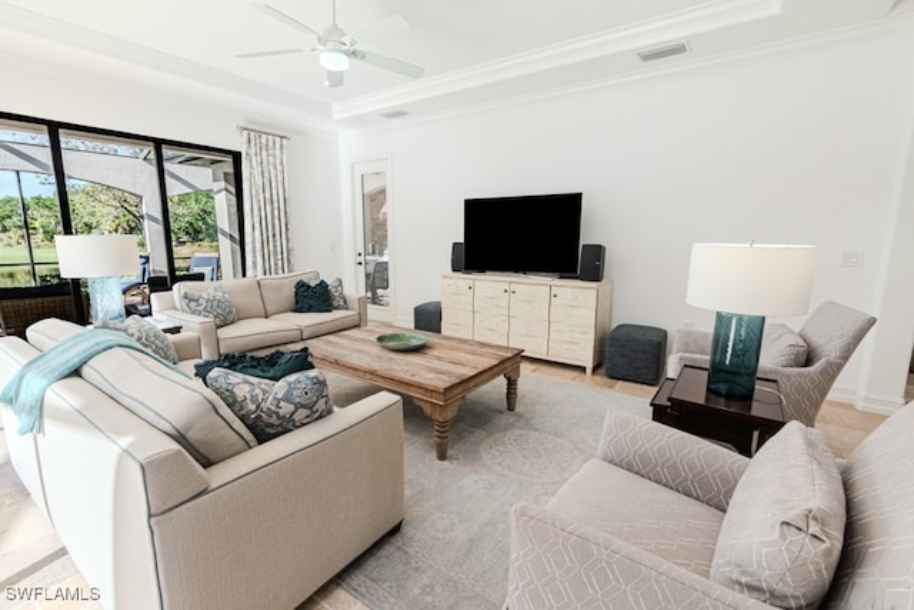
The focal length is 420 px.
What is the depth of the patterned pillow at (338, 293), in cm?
444.1
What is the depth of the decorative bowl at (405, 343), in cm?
309.2
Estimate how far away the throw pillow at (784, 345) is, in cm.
225.4
